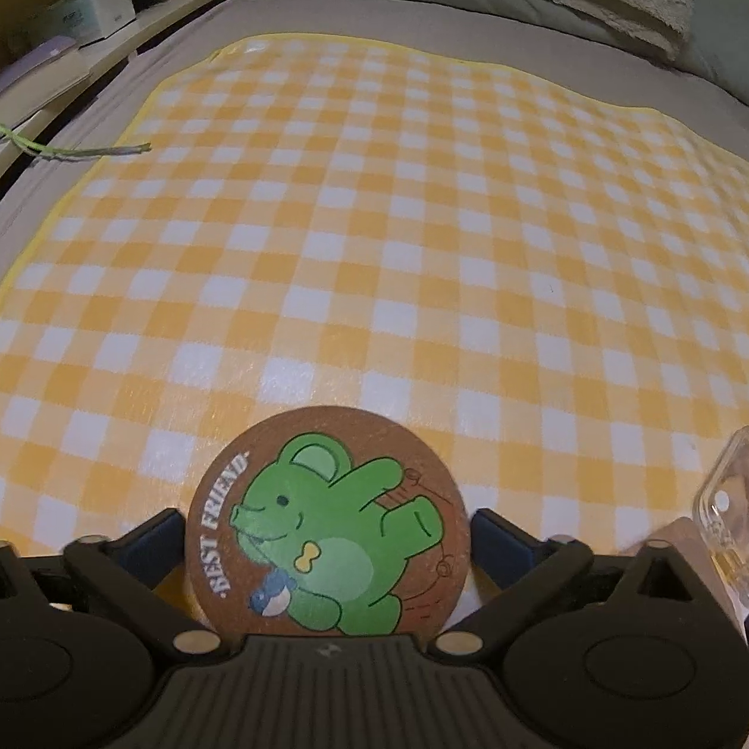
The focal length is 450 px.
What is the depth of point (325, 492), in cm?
11.1
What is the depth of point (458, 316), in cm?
18.3
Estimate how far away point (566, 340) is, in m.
0.182
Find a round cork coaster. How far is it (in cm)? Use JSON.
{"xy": [326, 523], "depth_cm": 10.7}
